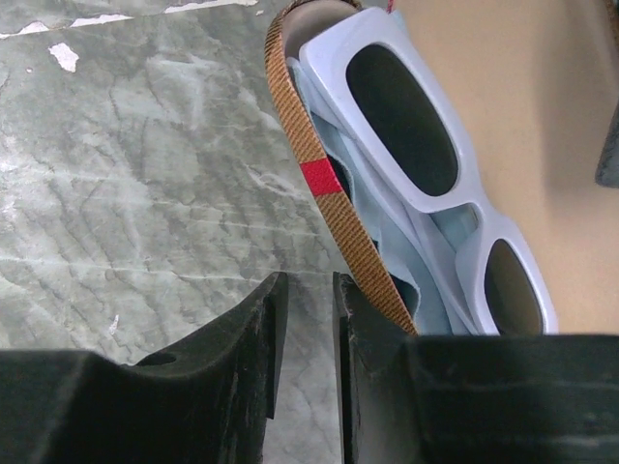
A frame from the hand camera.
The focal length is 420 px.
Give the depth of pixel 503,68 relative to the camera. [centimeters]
approx. 12.5 centimeters

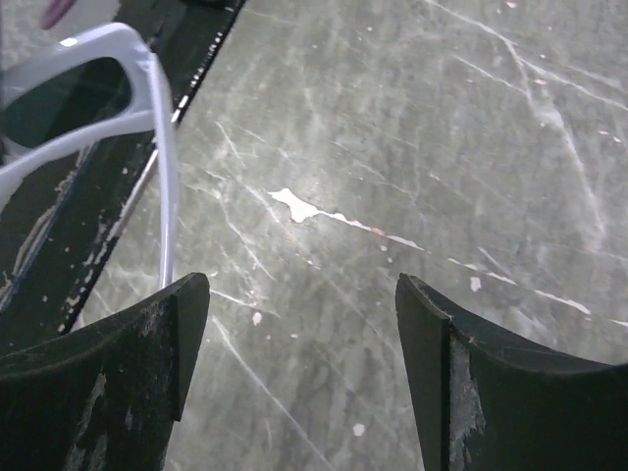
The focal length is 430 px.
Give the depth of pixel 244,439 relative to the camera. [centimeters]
approx. 26.9 centimeters

